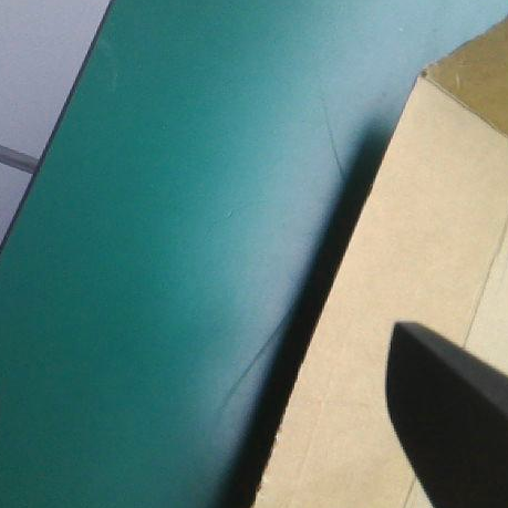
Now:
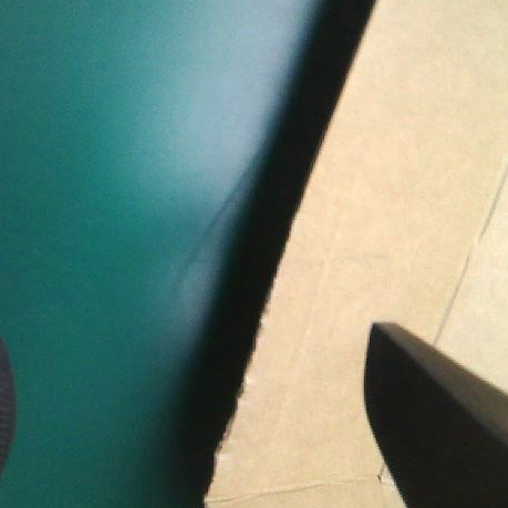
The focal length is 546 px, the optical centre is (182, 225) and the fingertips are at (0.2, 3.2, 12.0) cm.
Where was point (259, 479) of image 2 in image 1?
out of view
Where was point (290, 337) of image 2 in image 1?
[296, 453]
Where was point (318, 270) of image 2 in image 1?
[316, 407]
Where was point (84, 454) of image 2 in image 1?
out of view
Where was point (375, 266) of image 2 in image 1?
[359, 411]
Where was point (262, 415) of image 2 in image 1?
out of view
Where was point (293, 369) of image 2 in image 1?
[298, 478]
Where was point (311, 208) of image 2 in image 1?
[312, 361]
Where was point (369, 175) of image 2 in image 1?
[352, 344]
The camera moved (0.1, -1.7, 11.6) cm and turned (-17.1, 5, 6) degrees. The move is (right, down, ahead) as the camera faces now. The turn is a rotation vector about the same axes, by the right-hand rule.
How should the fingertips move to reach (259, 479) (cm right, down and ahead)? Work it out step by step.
Match in image 1: out of view, so can't triangulate
Estimated depth ≈ 21.4 cm
Right of the camera = (x - centre x) * depth / focal length = (259 - 182) * 21.4 / 546 = 3.0 cm
Down from the camera = (y - centre y) * depth / focal length = (479 - 225) * 21.4 / 546 = 10.0 cm
Offset = (right, down, depth) - fingertips = (3.0, 10.0, 21.4) - (0.2, 3.2, 12.0) = (2.8, 6.8, 9.4) cm
Would the fingertips close on that exact spot? no
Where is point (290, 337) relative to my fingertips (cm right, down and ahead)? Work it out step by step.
Match in image 1: (296, 453)
Lens distortion: small
Without the rotation = (296, 453) rotated by (17.1, -5, -6) degrees = (254, 267)
Shift in y = 267 - 337 = -70 px
Pixels from centre = 267 - 225 = 42 px
Depth = (focal length * move down - pixels from centre * move ahead) / shift = (546 * (-1.7) - 42 * 11.6) / (-70) = (-928.2 - 487.2) / (-70) = -1415.4 / (-70) = 20.2 cm
Right of the camera = (x - centre x) * depth / focal length = (290 - 182) * 20.2 / 546 = 4.0 cm
Down from the camera = (y - centre y) * depth / focal length = (337 - 225) * 20.2 / 546 = 4.1 cm
Offset = (right, down, depth) - fingertips = (4.0, 4.1, 20.2) - (0.2, 3.2, 12.0) = (3.8, 0.9, 8.2) cm
Would the fingertips close on that exact spot? no
